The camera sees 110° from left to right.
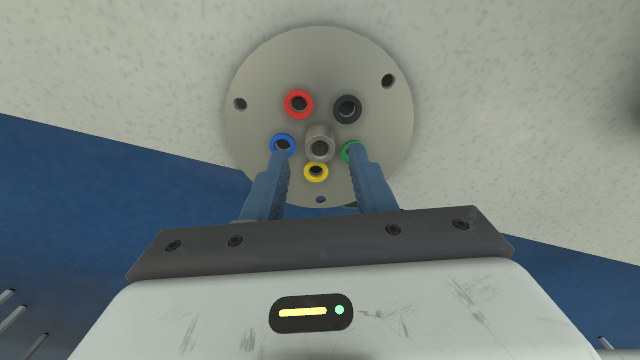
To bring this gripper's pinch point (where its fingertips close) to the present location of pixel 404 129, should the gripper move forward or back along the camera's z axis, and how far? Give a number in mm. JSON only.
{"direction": "forward", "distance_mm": 29}

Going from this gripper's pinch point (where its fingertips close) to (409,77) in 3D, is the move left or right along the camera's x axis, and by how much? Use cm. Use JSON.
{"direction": "right", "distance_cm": 7.3}

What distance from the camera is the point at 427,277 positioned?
56 millimetres

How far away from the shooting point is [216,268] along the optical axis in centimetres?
6.5

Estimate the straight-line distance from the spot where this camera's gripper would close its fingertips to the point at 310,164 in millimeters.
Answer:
43

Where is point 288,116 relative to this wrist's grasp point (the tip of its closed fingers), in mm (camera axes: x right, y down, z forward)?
(-25, -37, 21)

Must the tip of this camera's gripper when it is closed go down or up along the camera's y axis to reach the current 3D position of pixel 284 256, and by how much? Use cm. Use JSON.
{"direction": "down", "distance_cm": 3.8}

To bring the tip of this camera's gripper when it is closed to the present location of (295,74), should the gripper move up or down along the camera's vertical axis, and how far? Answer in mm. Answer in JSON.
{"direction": "up", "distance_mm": 63}

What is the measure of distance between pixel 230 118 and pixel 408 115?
146 millimetres

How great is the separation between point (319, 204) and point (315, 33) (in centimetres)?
15.1

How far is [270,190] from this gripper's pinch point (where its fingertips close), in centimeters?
5.6

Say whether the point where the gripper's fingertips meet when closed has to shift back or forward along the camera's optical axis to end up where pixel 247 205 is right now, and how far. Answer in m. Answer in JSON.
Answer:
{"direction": "back", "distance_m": 0.055}

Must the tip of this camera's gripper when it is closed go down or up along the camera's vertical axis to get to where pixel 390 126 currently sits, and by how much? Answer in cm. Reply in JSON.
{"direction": "up", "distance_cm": 3.0}

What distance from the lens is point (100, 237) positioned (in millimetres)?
1417

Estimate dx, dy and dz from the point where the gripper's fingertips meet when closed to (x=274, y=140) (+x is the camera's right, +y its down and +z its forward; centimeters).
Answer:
(-3.8, -1.8, 2.9)

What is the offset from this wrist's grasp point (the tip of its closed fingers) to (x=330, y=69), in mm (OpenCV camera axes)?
(9, -66, 2)

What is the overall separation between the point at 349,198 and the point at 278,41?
0.493ft

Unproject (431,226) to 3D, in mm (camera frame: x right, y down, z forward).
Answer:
(35, 14, 70)

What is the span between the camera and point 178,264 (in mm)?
67

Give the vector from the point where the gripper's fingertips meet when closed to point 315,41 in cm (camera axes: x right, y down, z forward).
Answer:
(-0.2, -8.1, -0.7)
